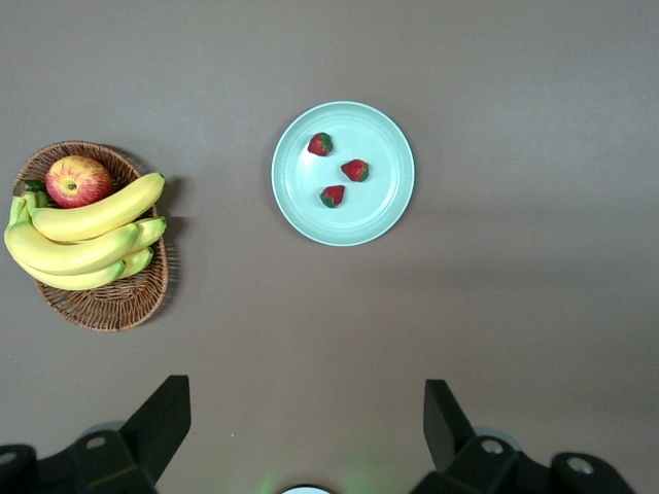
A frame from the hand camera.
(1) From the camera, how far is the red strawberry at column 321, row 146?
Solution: 53.7 cm
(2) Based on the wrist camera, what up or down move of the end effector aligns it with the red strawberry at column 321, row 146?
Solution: 17.0 cm up
